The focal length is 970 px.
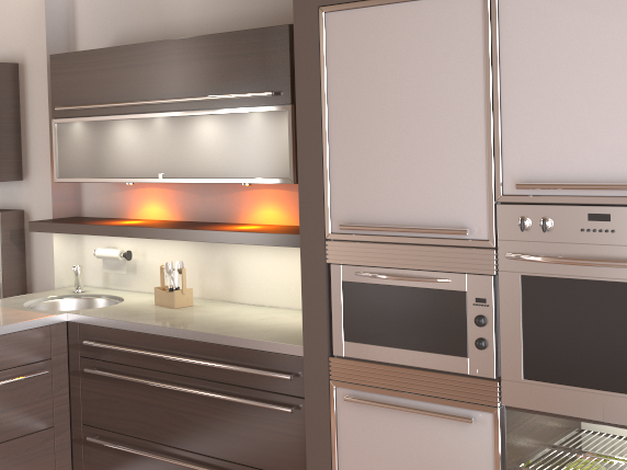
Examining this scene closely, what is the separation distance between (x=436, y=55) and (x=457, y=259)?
61cm

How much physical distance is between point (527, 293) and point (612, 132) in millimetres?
509

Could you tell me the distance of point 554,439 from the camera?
3245 mm

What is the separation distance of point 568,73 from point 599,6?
0.20m

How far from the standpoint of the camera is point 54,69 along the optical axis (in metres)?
4.38

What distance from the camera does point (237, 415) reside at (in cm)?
358

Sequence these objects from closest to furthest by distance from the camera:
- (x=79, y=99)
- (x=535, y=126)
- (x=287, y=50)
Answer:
(x=535, y=126) < (x=287, y=50) < (x=79, y=99)

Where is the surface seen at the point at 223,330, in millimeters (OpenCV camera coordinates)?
(-342, 358, 3682)

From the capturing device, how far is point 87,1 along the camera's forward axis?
15.3ft

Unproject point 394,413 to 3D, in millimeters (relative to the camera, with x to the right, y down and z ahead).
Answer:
(250, 560, 3154)

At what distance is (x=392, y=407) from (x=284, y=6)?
1.75 meters

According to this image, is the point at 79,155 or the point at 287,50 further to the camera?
the point at 79,155

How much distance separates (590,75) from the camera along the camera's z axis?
8.80 ft

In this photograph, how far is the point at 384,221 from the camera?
3.10 m

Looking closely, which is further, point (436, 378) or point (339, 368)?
point (339, 368)

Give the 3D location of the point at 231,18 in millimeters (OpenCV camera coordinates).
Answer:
(-351, -938, 4139)

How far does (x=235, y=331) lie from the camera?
366 centimetres

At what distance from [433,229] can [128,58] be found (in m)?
1.76

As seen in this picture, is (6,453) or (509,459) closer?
(509,459)

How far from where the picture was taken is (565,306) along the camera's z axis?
2.78 metres

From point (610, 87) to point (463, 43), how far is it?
1.47 feet

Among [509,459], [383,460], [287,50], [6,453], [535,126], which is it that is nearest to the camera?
[535,126]

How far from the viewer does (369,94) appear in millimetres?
3086
